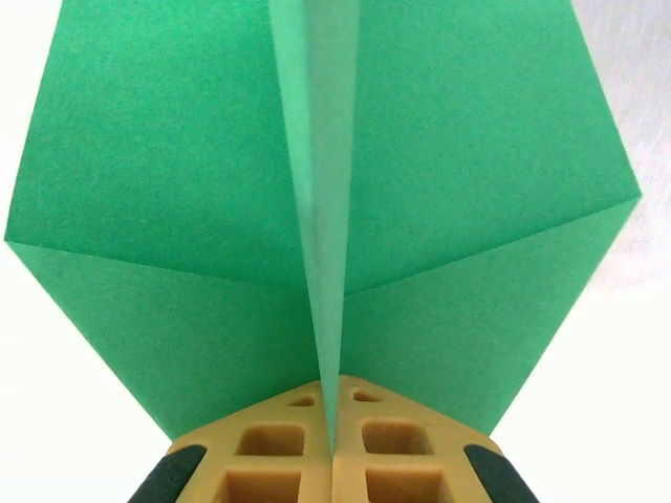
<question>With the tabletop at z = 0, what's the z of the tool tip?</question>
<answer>Approx. 40mm.</answer>
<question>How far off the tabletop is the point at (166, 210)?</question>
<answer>Approx. 53mm.</answer>
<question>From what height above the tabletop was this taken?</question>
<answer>Approx. 128mm.</answer>
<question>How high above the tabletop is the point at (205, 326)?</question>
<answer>Approx. 53mm.</answer>
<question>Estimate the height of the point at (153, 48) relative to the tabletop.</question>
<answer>Approx. 48mm.</answer>
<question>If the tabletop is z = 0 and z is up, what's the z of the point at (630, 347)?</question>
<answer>Approx. 0mm.</answer>
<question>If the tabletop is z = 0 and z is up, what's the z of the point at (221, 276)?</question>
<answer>Approx. 53mm.</answer>
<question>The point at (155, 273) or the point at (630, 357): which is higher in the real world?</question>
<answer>The point at (155, 273).</answer>
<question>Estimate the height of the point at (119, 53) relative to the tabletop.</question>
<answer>Approx. 49mm.</answer>
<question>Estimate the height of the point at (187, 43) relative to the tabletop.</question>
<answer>Approx. 47mm.</answer>
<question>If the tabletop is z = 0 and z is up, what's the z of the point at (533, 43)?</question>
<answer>Approx. 35mm.</answer>
